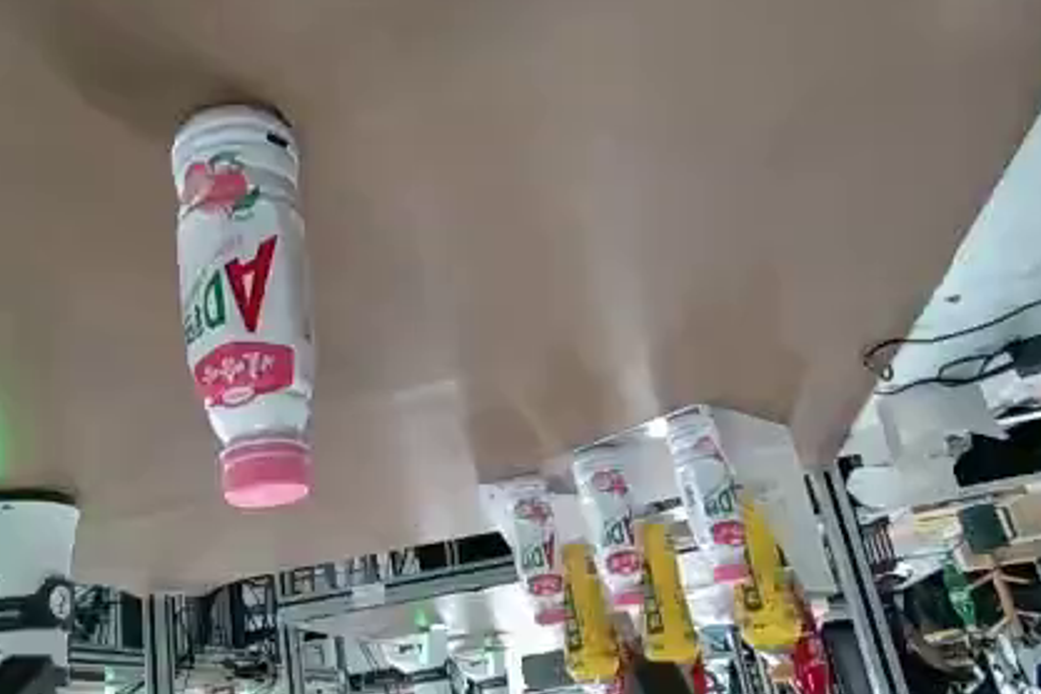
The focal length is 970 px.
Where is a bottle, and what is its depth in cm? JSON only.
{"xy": [235, 163], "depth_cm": 48.2}
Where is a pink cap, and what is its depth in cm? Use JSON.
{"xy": [263, 468], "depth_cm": 44.2}
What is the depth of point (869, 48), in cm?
53.1
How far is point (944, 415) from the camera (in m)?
1.184
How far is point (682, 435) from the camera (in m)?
1.137
